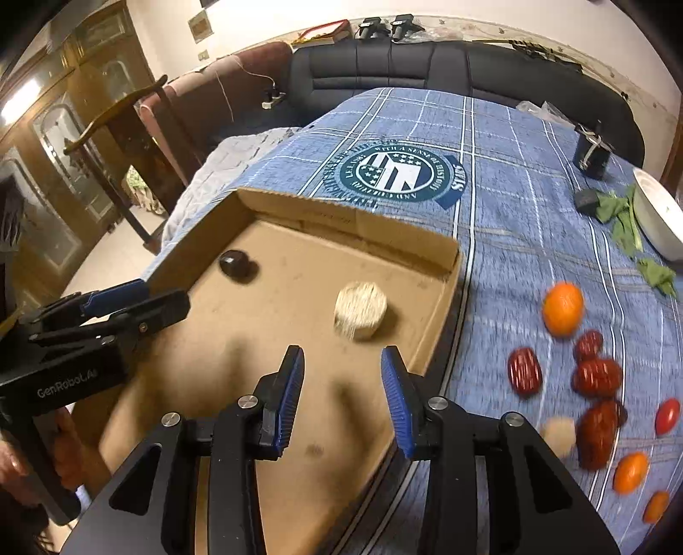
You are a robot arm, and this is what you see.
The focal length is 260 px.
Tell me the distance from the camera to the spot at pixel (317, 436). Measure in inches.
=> 5 in
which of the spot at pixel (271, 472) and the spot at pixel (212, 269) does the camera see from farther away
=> the spot at pixel (212, 269)
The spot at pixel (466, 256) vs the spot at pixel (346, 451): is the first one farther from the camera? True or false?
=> true
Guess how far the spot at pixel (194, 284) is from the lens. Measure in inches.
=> 8 in
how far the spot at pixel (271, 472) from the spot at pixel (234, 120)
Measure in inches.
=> 59 in
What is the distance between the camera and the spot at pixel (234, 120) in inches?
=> 44 in
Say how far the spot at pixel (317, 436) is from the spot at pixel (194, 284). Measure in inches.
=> 6 in
